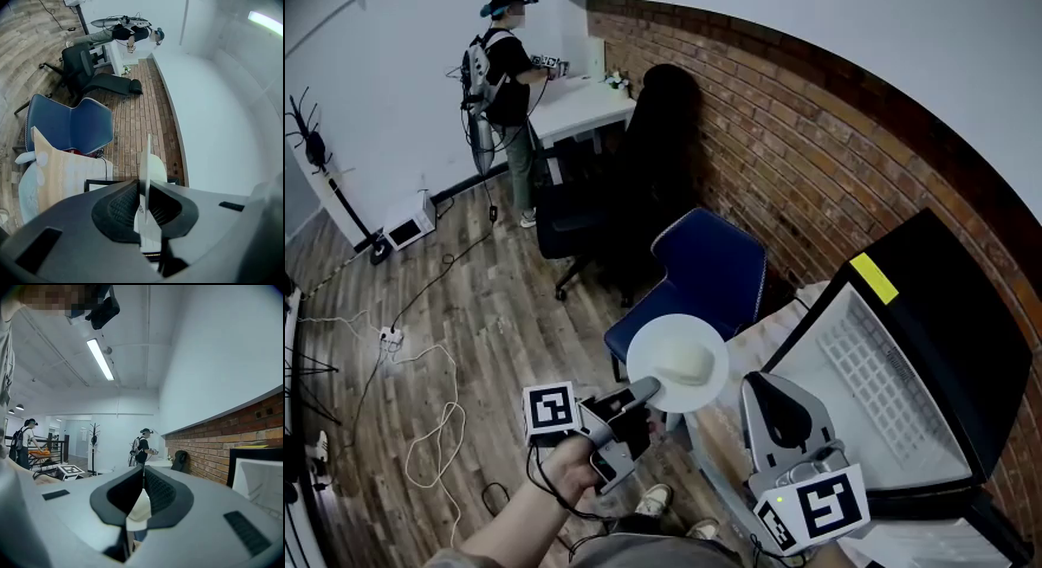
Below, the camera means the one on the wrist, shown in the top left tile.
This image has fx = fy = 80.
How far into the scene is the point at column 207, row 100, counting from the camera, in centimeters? 83.3 centimeters
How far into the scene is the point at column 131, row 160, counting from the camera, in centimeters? 79.9 centimeters
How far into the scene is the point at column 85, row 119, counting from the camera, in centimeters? 59.1 centimeters
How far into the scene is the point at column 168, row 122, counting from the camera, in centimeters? 91.3 centimeters
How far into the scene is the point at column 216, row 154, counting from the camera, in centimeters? 63.2 centimeters
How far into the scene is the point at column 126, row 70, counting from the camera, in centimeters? 124.2 centimeters
